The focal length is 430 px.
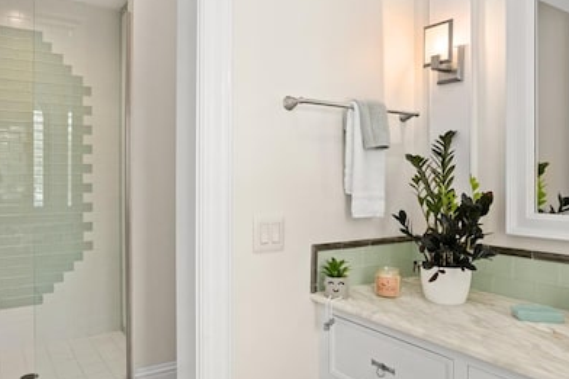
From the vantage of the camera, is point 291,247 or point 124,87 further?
point 124,87

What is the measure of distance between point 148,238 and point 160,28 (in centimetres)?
122

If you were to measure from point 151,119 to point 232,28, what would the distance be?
3.87ft

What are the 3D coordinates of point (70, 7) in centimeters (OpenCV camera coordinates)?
(-151, -128, 287)

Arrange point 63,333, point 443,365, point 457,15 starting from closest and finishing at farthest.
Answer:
point 443,365
point 457,15
point 63,333

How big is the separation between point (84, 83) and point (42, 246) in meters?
1.16

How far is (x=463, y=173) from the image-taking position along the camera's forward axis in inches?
70.1

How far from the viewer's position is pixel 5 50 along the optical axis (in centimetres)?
258

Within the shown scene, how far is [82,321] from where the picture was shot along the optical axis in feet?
9.49

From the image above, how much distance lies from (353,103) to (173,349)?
5.90 feet

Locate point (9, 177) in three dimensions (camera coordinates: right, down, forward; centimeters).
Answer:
(-180, -8, 264)

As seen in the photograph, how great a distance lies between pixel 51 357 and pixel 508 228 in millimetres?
2685

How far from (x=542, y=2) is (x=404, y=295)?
45.6 inches

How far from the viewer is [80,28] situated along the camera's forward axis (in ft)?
9.47

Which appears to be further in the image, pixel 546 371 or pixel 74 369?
pixel 74 369

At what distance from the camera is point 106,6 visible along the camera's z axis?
118 inches

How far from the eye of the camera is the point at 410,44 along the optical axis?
1959 mm

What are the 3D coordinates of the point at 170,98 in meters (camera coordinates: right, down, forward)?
(-0.68, -0.54, 2.46)

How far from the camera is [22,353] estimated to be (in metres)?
2.69

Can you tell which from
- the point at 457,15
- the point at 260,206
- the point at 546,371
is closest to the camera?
the point at 546,371

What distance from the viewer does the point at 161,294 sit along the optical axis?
2455mm

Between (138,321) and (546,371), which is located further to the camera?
(138,321)

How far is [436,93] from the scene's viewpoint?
1.88m
